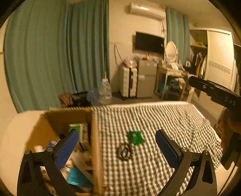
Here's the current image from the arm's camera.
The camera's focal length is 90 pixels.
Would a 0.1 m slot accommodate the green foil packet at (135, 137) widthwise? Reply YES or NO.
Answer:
YES
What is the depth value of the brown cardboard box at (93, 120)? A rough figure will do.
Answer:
27 cm
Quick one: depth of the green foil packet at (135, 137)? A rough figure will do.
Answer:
36 cm
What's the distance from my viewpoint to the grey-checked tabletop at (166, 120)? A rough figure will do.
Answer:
46 cm
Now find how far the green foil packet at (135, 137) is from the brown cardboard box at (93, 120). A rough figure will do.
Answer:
19 cm
